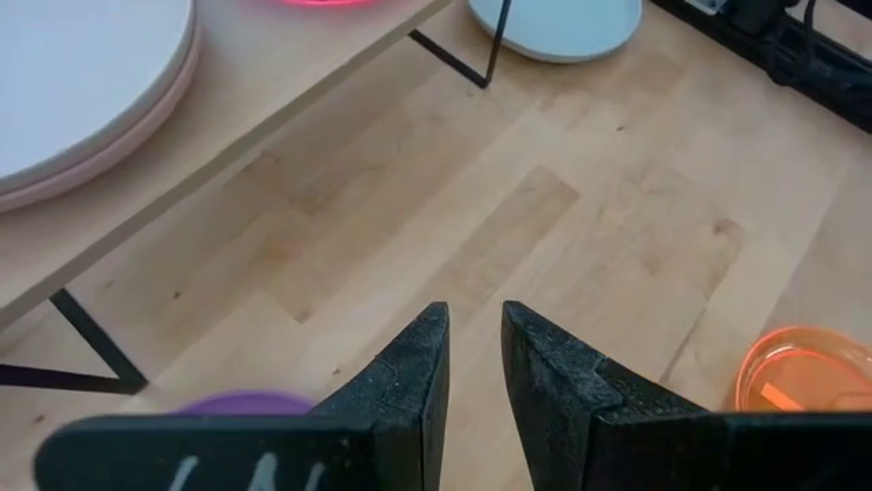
Q1. How much farther forward along the gripper's axis is the pale pink plate at x=126, y=146 than the fingertips in mm? Number only.
A1. 98

Q2. Do you need to move left to be aligned with the pale pink plate at x=126, y=146? (Y/N)
A2. Y

